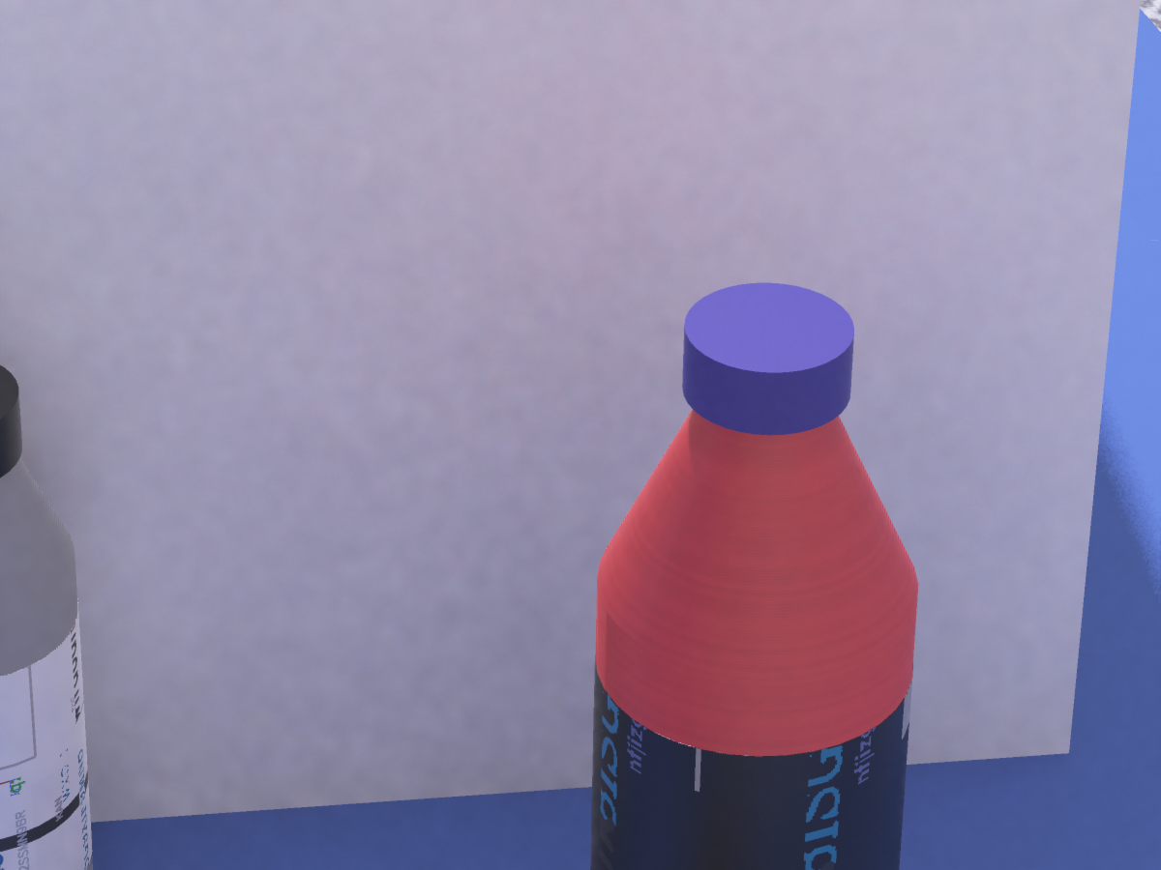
Input: Estimate how far the bottle at pixel 755,617 lies from the spot at 537,707 in the physical scene.
(a) 171 mm
(b) 119 mm
Output: a
Input: Estimate, in the real 3D scene, the distance from the spot at 705,126 to the spot at 68,87.
(a) 71 mm
(b) 126 mm
Output: b
Input: distance camera the bottle at pixel 755,617
(a) 789 mm
(b) 1151 mm
Output: a
Input: what is distance of the spot at 705,126 to the camera
(a) 1365 mm
(b) 2121 mm
(c) 879 mm
Output: c
Input: distance from camera to the spot at 537,707?
(a) 2030 mm
(b) 952 mm
Output: b
Input: Looking at this photo, what's the depth of the spot at 22,587?
(a) 1698 mm
(b) 865 mm
Output: b
Input: What's the camera depth reading for the spot at 469,291?
(a) 893 mm
(b) 575 mm
Output: a
Input: how far away is the spot at 861,24 from the camera in this shot
(a) 426 mm
(b) 209 mm
(c) 871 mm
Output: c
